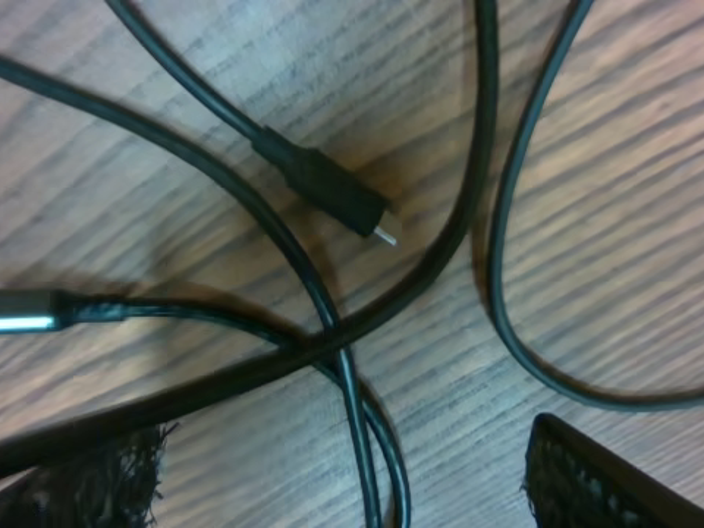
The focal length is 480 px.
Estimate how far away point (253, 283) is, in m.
0.13
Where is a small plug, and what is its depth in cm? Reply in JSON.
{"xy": [330, 188], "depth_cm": 11.5}
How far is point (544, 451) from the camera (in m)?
0.09
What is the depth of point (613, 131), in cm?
12.2
